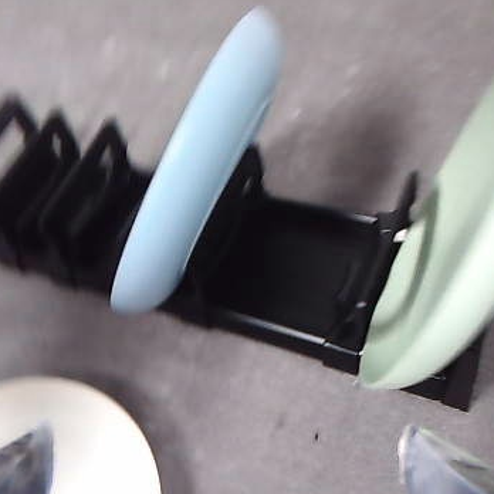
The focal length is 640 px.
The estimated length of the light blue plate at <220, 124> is 183 mm.
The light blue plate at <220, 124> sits 306 mm from the camera.
